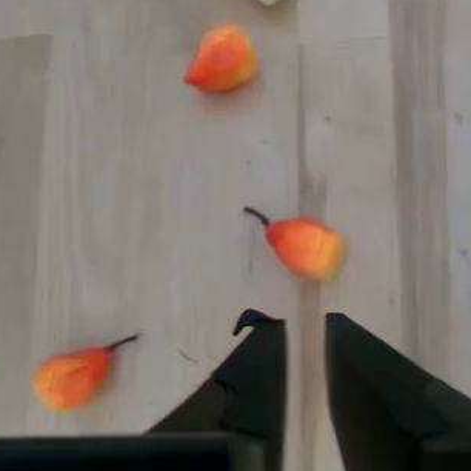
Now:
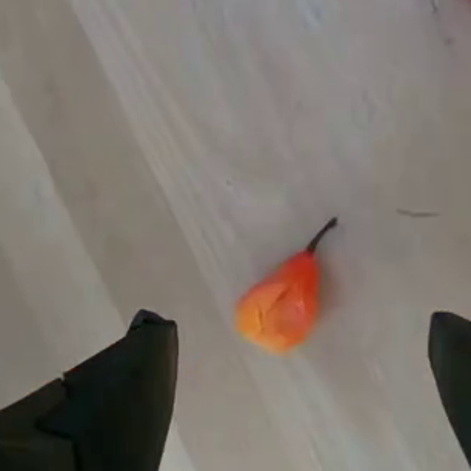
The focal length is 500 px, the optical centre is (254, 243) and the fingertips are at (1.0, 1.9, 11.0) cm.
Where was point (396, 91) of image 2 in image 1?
[211, 276]
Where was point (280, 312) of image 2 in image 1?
[69, 380]
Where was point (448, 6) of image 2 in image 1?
[259, 245]
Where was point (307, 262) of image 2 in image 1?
[103, 356]
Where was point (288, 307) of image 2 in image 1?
[77, 379]
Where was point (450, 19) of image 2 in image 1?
[257, 252]
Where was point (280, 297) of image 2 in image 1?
[76, 370]
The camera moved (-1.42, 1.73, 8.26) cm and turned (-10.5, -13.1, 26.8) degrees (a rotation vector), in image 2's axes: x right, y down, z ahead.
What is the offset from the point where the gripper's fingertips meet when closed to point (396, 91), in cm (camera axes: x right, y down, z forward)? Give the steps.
Match in image 1: (211, 276)
Lens distortion: small
Without the rotation = (211, 276) rotated by (10.5, 13.1, -26.8) degrees = (320, 176)
Shift in y = 176 − 91 = 85 px
Pixels from centre = 176 − 243 = -67 px
Depth = (focal length × move down − pixels from centre × move ahead) / shift = (500 × 1.73 − (-67) × 8.26) / 85 = (865 − (-553.42)) / 85 = 1418.42 / 85 = 16.7 cm
Right of the camera = (x − centre x) × depth / focal length = (396 − 254) × 16.7 / 500 = 4.7 cm
Down from the camera = (y − centre y) × depth / focal length = (91 − 243) × 16.7 / 500 = -5.1 cm
From the fingertips = (right, down, depth) − fingertips = (4.7, -5.1, 16.7) − (1.0, 1.9, 11.0) = (3.7, -7.0, 5.7) cm
Between the fingers? no
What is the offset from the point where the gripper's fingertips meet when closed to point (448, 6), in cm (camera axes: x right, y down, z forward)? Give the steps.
Match in image 1: (259, 245)
Lens distortion: small
Without the rotation = (259, 245) rotated by (10.5, 13.1, -26.8) degrees = (351, 124)
Shift in y = 124 − 6 = 118 px
Pixels from centre = 124 − 243 = -119 px
Depth = (focal length × move down − pixels from centre × move ahead) / shift = (500 × 1.73 − (-119) × 8.26) / 118 = (865 − (-982.94)) / 118 = 1847.94 / 118 = 15.7 cm
Right of the camera = (x − centre x) × depth / focal length = (448 − 254) × 15.7 / 500 = 6.1 cm
Down from the camera = (y − centre y) × depth / focal length = (6 − 243) × 15.7 / 500 = -7.4 cm
From the fingertips = (right, down, depth) − fingertips = (6.1, -7.4, 15.7) − (1.0, 1.9, 11.0) = (5.1, -9.3, 4.7) cm
Between the fingers? no
